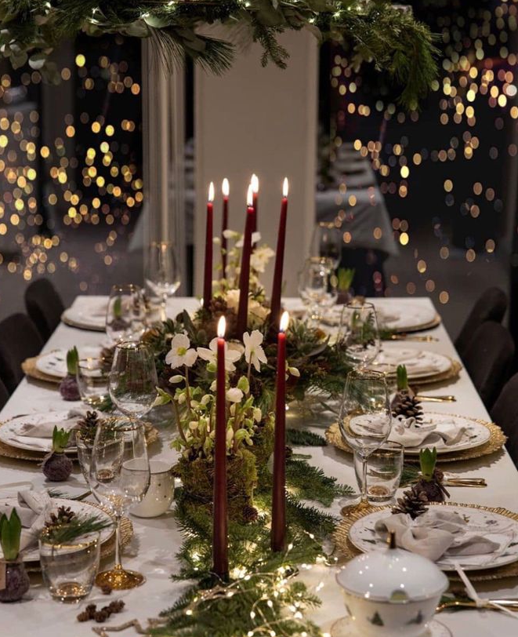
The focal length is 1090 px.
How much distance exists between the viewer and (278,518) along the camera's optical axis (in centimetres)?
147

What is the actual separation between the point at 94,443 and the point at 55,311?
7.34 ft

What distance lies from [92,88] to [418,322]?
225 cm

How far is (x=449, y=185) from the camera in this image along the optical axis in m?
4.83

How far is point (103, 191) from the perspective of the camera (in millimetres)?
4988

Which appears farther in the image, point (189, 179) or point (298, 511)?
point (189, 179)

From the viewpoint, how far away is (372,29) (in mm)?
1858

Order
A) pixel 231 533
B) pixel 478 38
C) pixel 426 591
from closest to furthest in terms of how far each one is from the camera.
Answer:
pixel 426 591, pixel 231 533, pixel 478 38

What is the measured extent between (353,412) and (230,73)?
2.97m

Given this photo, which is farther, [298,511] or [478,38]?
[478,38]

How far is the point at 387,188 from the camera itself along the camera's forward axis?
4836 millimetres

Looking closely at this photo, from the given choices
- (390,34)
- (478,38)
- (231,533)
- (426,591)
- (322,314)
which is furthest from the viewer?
(478,38)

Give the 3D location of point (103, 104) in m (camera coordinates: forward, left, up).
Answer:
(4.89, 0.70, 0.95)

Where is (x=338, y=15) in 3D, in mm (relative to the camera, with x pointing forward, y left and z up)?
(1862, -136, 515)

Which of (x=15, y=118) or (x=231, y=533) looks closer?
(x=231, y=533)

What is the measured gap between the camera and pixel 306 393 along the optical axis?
2414 millimetres

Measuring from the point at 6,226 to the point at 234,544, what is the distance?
3725 mm

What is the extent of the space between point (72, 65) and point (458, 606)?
153 inches

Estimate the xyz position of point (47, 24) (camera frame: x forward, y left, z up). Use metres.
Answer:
(1.93, 0.37, 0.52)

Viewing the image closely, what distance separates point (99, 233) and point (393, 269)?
1.36m

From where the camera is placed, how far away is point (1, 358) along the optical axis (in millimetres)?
2974

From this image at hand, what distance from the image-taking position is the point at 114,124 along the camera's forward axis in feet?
16.1

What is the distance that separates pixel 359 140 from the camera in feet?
15.6
